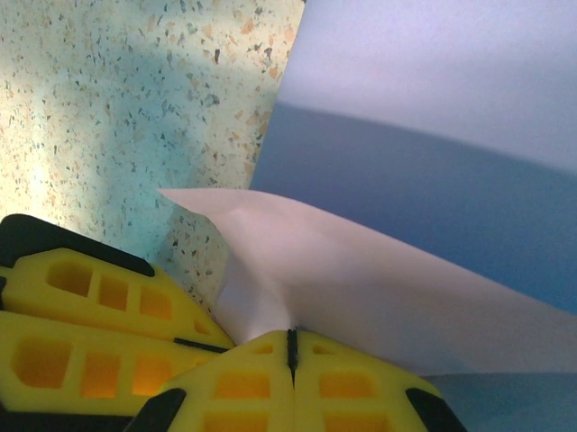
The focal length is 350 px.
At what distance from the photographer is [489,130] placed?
6.4cm

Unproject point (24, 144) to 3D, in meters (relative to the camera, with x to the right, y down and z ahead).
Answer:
(-0.131, -0.037, 0.173)

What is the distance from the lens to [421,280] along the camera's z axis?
72mm

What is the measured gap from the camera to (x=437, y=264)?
0.070 m

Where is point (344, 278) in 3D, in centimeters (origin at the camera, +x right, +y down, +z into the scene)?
(1.3, 1.4, 8.2)

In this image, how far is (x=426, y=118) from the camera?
0.228 ft

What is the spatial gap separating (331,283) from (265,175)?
0.108 feet

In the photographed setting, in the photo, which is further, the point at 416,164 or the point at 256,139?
the point at 256,139

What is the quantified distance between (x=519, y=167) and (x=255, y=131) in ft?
0.198

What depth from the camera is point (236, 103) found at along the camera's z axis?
0.095m

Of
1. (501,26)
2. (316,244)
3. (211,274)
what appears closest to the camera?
(501,26)

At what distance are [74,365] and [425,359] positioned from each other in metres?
0.072

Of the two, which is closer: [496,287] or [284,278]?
[496,287]

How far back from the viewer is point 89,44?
0.426ft

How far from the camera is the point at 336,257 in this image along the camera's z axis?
83mm

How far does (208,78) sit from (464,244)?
0.079m

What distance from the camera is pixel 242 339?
0.106 m
